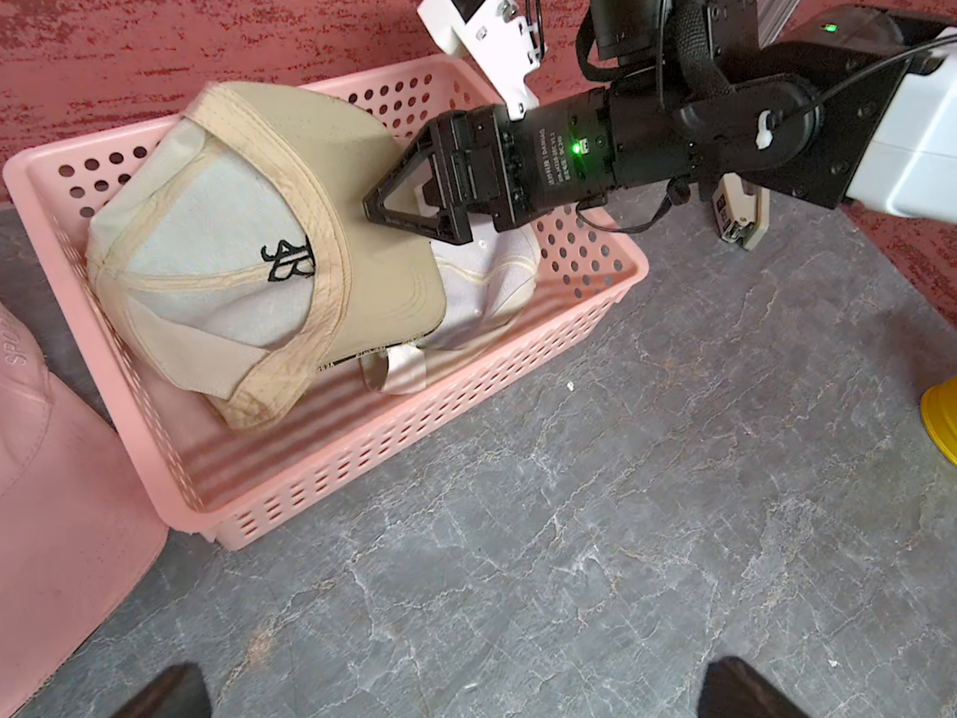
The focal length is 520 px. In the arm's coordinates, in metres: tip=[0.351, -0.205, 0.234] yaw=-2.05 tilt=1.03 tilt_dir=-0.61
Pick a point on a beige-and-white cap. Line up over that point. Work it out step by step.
Beige-and-white cap: at (252, 282)
Going straight down, the gripper lands at: (372, 714)
Error right in the picture: about -0.101 m
Error up in the picture: about 0.235 m
Picture right, in the arm's axes = (cos(yaw), sin(yaw)) = (cos(-2.05), sin(-2.05)) = (-0.461, -0.887)
Picture up, in the arm's axes = (-sin(yaw), cos(yaw)) = (0.887, -0.461)
Move = error right * picture right + error up * picture up = -0.101 * (-0.461, -0.887) + 0.235 * (0.887, -0.461) = (0.255, -0.019) m
New position = tip + move = (0.351, -0.205) + (0.255, -0.019) = (0.606, -0.224) m
Distance to move = sqrt(0.255^2 + (-0.019)^2) = 0.256 m
Lined up before the move (within 0.02 m)? 0.256 >= 0.02, so no
